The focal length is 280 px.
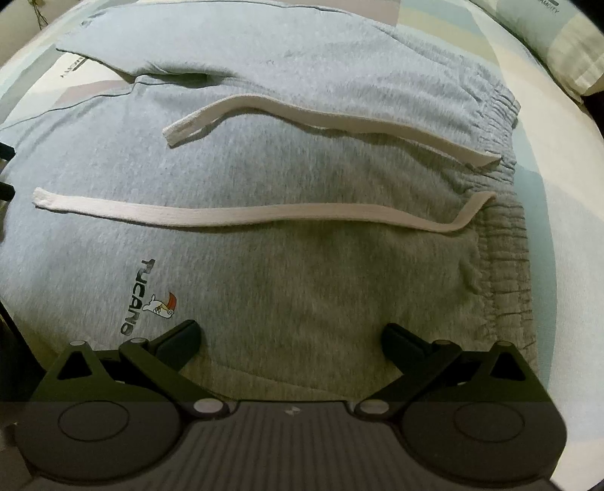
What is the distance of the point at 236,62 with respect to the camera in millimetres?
212

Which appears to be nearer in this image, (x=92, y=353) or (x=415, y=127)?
(x=92, y=353)

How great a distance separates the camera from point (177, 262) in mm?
151

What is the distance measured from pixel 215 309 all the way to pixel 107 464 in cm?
11.2

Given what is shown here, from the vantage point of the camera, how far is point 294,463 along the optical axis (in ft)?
0.133

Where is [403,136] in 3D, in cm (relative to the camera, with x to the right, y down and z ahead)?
(7.8, -9.1, 17.9)

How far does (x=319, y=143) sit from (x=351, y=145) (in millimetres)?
22

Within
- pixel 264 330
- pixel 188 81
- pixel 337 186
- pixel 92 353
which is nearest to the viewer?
pixel 92 353

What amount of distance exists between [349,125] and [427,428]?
0.620 ft

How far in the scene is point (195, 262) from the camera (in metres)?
0.152

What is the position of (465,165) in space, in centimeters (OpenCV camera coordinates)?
(12.8, -7.2, 17.5)

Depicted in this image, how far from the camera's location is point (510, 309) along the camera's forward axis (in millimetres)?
140

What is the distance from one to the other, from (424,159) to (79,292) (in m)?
0.252

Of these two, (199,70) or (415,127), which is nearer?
(415,127)

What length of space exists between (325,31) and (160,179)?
275 millimetres

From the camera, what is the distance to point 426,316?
0.467 feet

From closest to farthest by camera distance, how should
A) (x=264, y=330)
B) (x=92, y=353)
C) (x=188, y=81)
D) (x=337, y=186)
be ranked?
1. (x=92, y=353)
2. (x=264, y=330)
3. (x=337, y=186)
4. (x=188, y=81)

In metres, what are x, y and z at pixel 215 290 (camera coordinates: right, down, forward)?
(-0.043, 0.016, 0.146)

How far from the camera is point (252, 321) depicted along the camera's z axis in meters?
0.141

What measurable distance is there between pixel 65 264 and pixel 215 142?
0.141 m

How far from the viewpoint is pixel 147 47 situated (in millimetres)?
264

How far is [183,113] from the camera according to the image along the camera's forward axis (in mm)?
195

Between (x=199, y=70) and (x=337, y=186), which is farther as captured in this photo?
(x=199, y=70)
